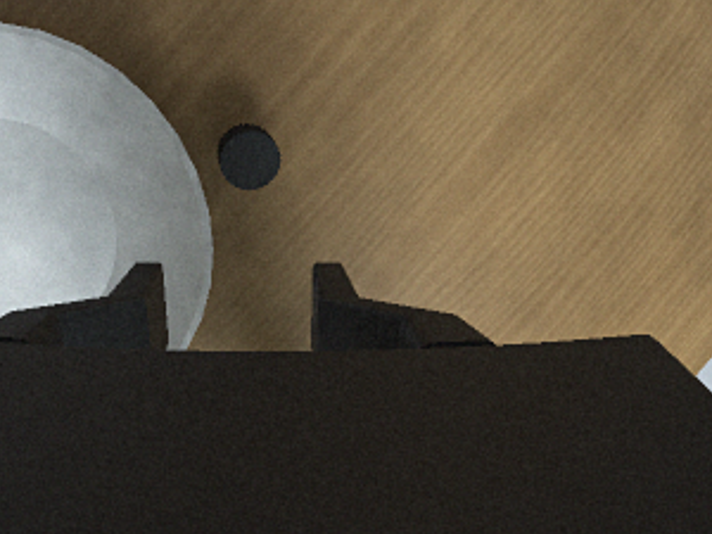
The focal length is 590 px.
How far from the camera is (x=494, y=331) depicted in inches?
12.28

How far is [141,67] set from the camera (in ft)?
0.667

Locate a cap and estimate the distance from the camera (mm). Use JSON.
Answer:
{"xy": [248, 157], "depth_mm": 217}

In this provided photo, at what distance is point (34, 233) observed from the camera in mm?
214

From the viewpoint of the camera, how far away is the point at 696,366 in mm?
398

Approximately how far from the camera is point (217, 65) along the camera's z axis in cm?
21.2

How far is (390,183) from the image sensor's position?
0.839 feet

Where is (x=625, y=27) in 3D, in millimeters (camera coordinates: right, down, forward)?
(139, -115, 258)

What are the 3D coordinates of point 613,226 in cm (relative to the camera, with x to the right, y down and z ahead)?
(14.5, -2.0, 30.8)

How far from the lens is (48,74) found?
7.03 inches

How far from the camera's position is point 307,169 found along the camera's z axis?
24.2cm
